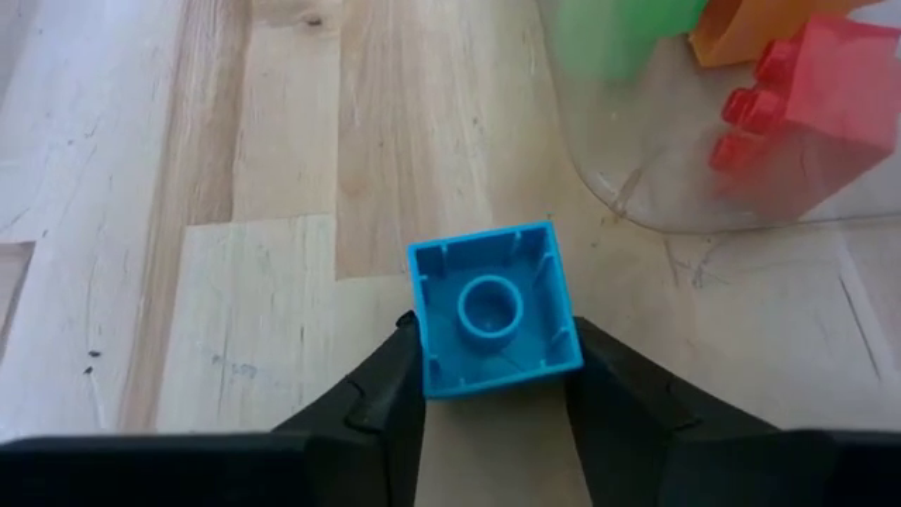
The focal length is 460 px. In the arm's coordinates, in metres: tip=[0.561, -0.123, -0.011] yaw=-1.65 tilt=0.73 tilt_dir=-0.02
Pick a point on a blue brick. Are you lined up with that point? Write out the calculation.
Blue brick: pixel (492, 310)
Where the gripper would land, going straight down: (496, 337)
Gap right in the image ≈ -0.001 m
Gap up in the image ≈ 0.003 m
Image right, in the arm's axes = (cos(yaw), sin(yaw)) = (cos(-1.65), sin(-1.65)) = (-0.079, -0.997)
Image up, in the arm's axes = (-sin(yaw), cos(yaw)) = (0.997, -0.079)
Move = gap right × image right + gap up × image up = -0.001 × (-0.079, -0.997) + 0.003 × (0.997, -0.079) = (0.003, 0.001) m
Goal = tip + move = (0.561, -0.123) + (0.003, 0.001) = (0.564, -0.122) m
Length of the move = √(0.003² + 0.001²) = 0.003 m
Lined up (within 0.02 m)? 0.003 < 0.02, so yes
